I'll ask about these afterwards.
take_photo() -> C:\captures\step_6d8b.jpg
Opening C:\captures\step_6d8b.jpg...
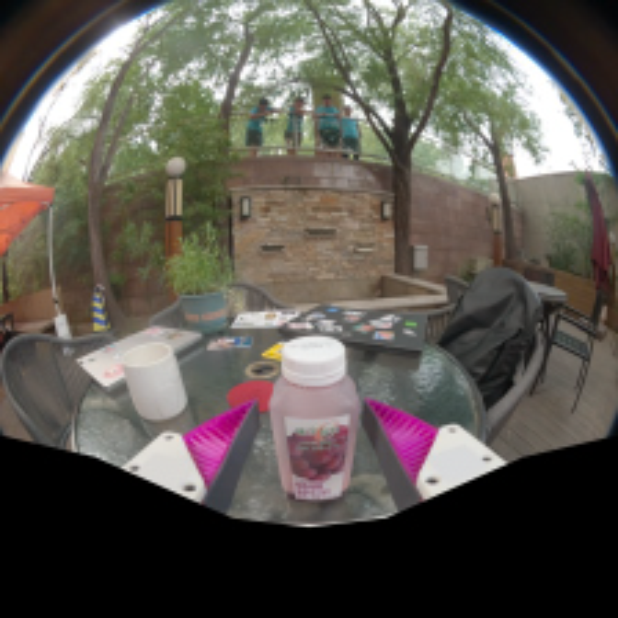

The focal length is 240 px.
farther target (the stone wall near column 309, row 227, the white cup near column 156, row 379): stone wall
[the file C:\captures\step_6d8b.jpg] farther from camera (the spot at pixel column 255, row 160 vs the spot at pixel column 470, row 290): spot at pixel column 255, row 160
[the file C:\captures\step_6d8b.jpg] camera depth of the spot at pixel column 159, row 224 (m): 2.61
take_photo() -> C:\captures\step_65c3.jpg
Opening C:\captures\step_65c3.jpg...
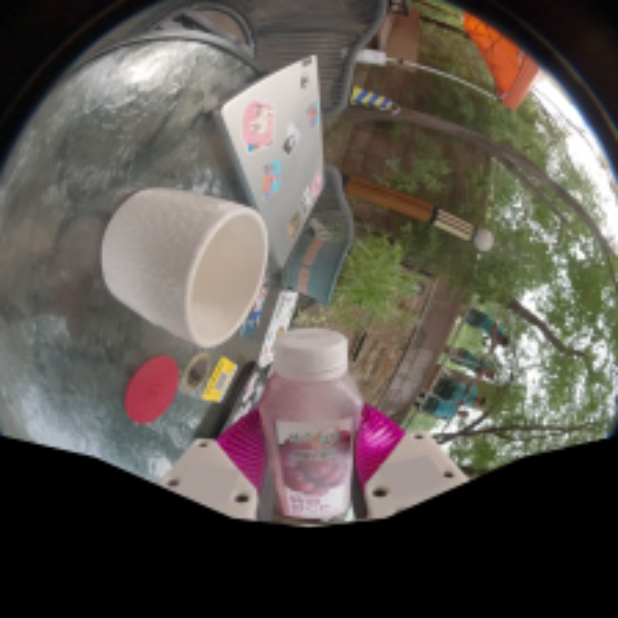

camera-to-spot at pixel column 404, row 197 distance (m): 2.05
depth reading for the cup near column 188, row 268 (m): 0.10
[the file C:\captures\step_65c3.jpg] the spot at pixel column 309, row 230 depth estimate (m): 0.53
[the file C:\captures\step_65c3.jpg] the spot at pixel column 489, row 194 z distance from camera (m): 2.09
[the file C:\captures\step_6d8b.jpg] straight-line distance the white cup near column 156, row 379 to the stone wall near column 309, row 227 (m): 3.35
